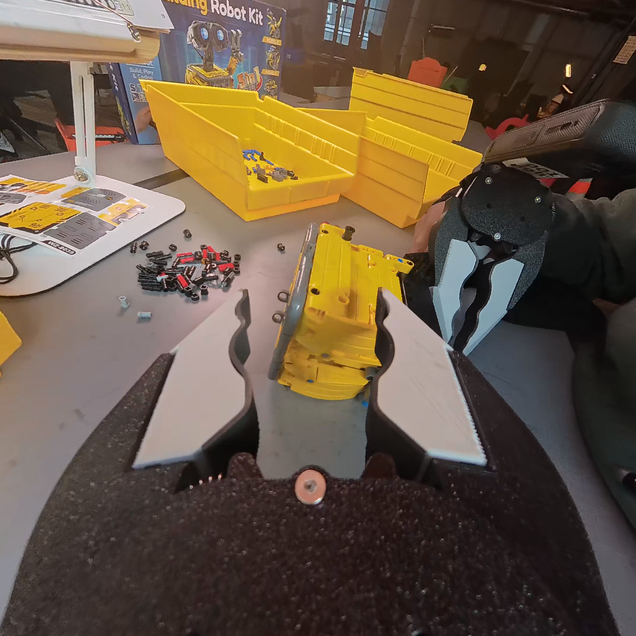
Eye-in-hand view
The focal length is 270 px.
### What's the distance to point (60,236) from the camera position?
10.4in.

### Depth-wise, point (114,372) or point (160,239): which comes first?
Point (114,372).

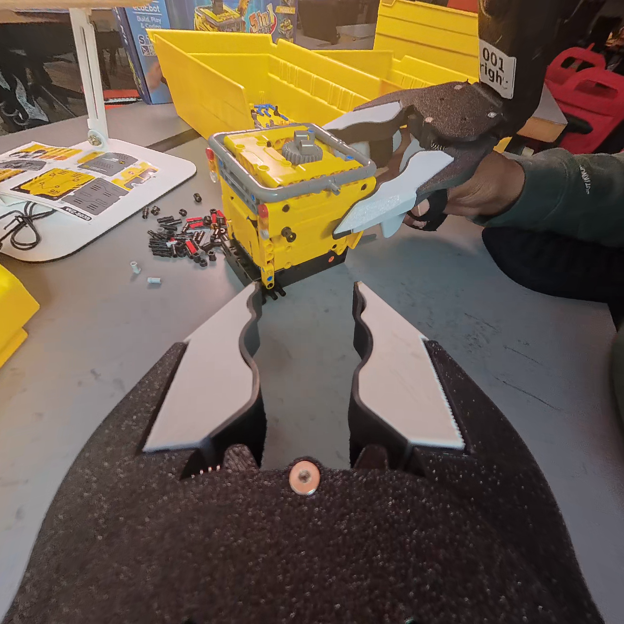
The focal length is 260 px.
### What's the distance to point (290,400) from the camera position?
7.1in.

### Depth-wise, point (230,213) or point (382,427): which comes first?
Point (382,427).

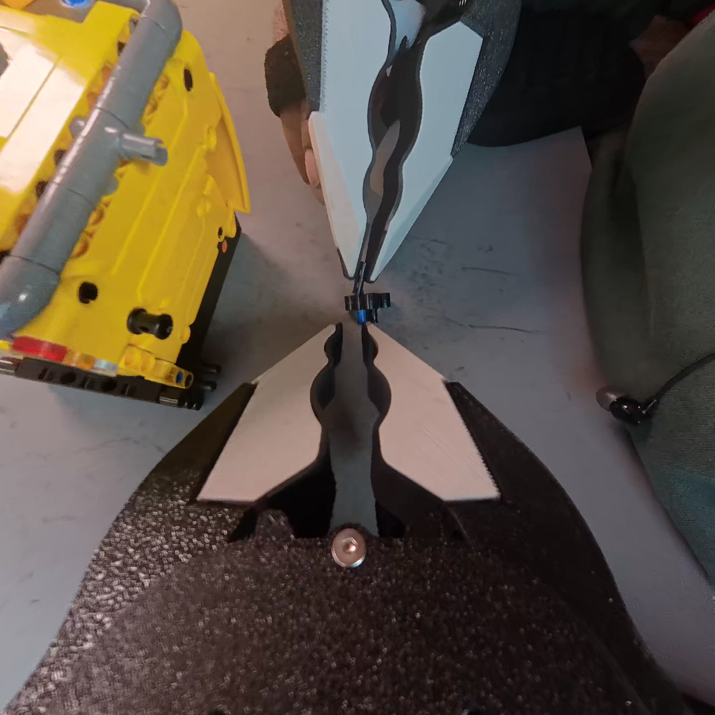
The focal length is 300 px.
### What's the distance to point (120,136) from the camera position?
2.5in.

### Depth-wise, point (570,48) or point (181,384): which comes first?
Point (181,384).

